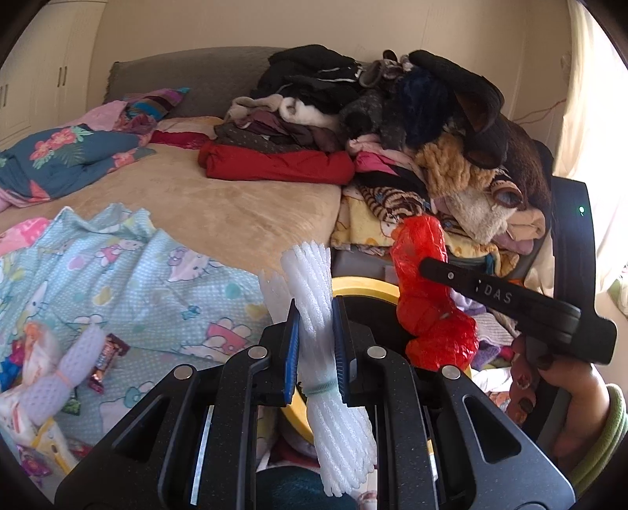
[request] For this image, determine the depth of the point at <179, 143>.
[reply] around 97.8 cm
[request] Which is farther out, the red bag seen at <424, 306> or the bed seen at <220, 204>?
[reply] the bed
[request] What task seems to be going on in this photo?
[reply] Someone is using hand-held grippers to tidy up a messy bedroom.
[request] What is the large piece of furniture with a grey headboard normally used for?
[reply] It is normally used for sleeping or resting on.
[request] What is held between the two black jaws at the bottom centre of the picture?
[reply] A bundle of white foam netting
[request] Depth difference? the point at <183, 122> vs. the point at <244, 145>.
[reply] around 38.9 cm
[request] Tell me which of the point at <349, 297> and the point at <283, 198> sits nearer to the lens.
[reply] the point at <349, 297>
